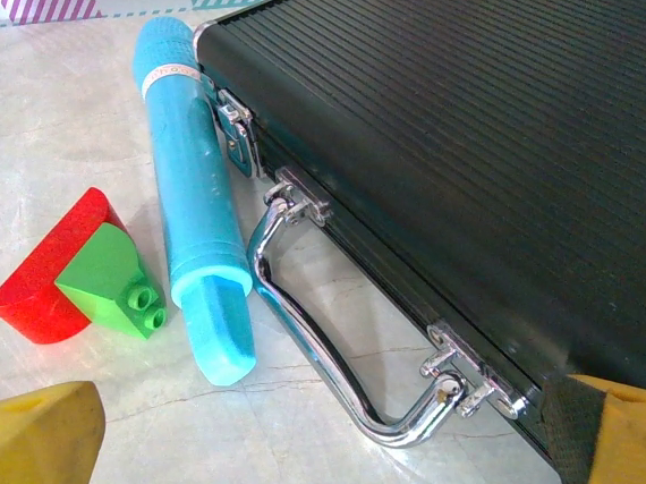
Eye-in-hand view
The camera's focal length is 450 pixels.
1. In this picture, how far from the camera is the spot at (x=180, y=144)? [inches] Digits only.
8
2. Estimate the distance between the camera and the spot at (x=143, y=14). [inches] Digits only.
15
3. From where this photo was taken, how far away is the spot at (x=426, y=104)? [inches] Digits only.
6
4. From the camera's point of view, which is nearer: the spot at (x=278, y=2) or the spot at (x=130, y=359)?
spot at (x=130, y=359)
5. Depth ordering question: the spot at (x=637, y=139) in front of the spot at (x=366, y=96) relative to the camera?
yes
